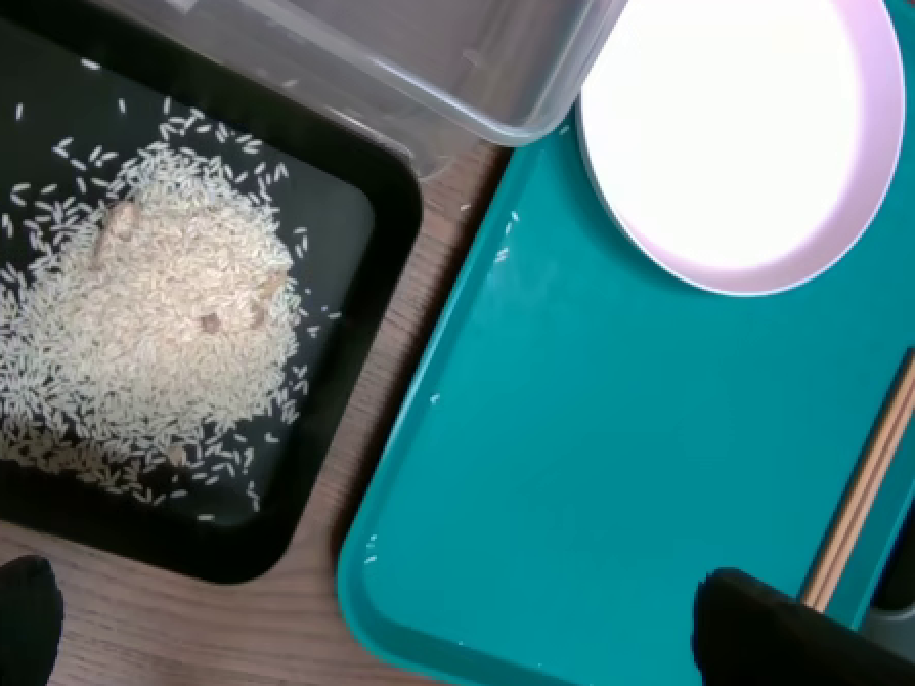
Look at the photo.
Distance and direction, both horizontal and vertical, from the gripper's aim to the white bowl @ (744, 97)? No need to be exact.
=> Right 7 inches and up 2 inches.
Give the depth of the white bowl relative to the camera. No need to be exact.
=> 14 inches.
